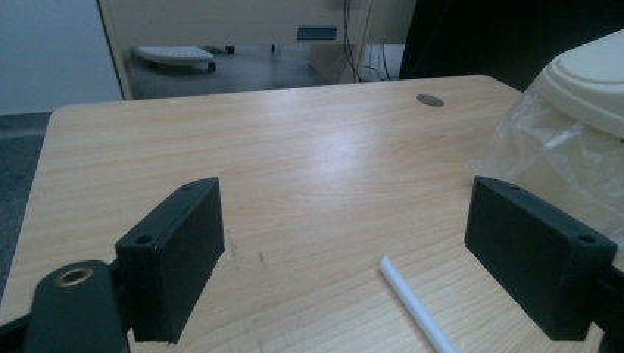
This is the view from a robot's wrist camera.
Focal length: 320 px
How do point (27,113) and the bin @ (589,72) compare, which is closer to the camera? -> The bin @ (589,72)
What is the distance between point (283,183) and the bin @ (589,72), measured point to point? (Unit: centimetres) -> ~28.9 cm
Taking depth into account, what's the distance between point (380,197) and point (275,184)? (Unit: centimetres) -> ~11.1 cm
Is point (109,21) less than 190 cm out from the lens? (Y/N) -> Y
I need the actual distance from point (349,214) to point (109,21), not the on-screen one. (Unit: centimetres) -> ~133.9 cm
